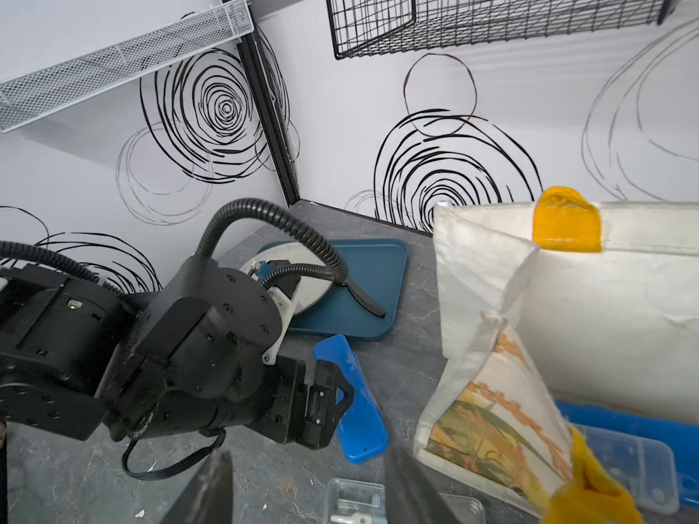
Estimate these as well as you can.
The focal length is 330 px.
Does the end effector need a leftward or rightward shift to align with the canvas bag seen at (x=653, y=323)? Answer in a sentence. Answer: Relative to the end effector, the canvas bag seen at (x=653, y=323) falls on the right.
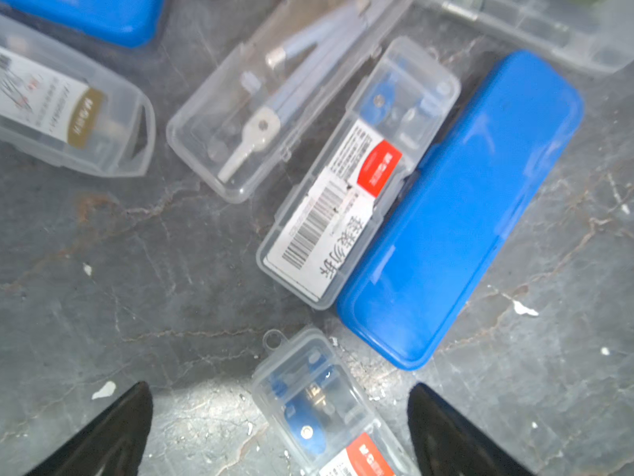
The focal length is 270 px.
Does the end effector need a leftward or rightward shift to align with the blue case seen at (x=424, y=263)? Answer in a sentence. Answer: Relative to the end effector, the blue case seen at (x=424, y=263) falls on the right.
